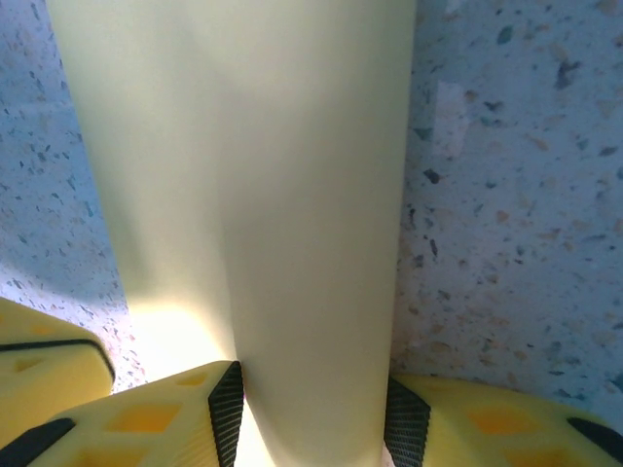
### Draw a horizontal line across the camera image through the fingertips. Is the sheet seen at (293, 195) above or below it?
above

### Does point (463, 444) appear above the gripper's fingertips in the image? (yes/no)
no

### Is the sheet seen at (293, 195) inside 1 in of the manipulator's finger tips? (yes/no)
no

